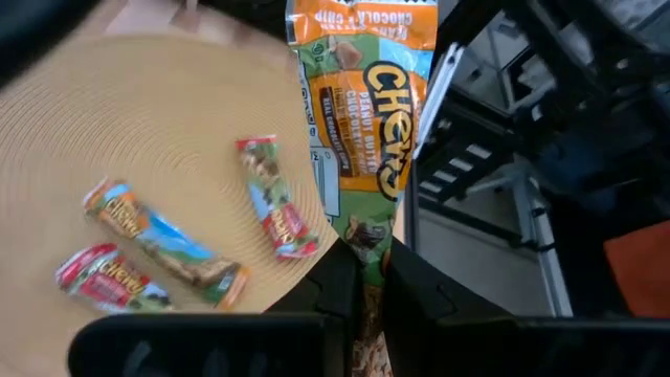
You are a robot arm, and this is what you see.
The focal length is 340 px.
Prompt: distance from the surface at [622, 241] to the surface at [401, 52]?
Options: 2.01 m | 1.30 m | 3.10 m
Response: 2.01 m

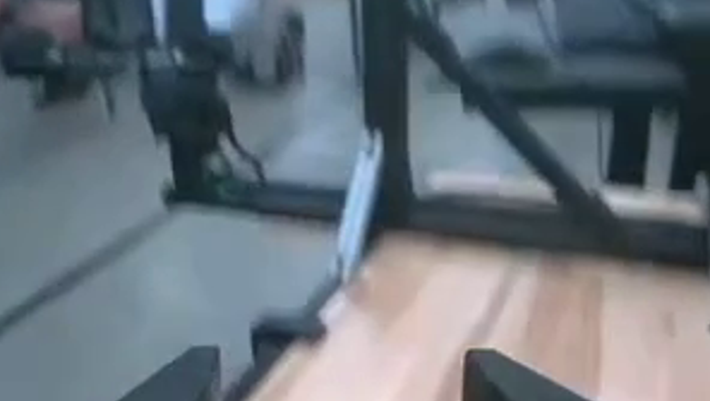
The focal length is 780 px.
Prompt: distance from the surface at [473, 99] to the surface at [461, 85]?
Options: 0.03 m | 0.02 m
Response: 0.02 m

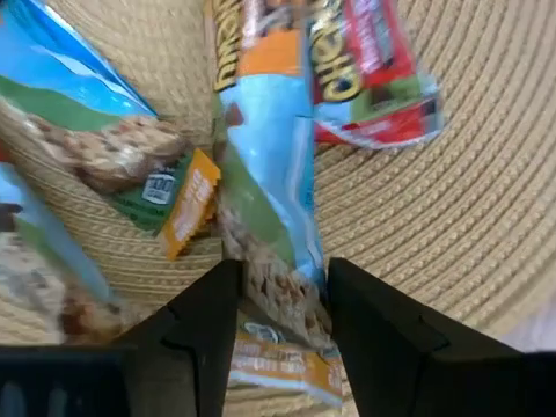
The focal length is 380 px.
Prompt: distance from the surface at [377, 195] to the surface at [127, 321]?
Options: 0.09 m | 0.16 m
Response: 0.09 m

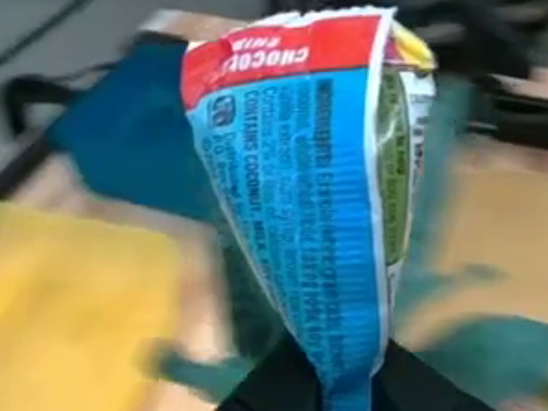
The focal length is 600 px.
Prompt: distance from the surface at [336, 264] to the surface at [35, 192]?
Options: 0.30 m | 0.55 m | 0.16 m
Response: 0.55 m

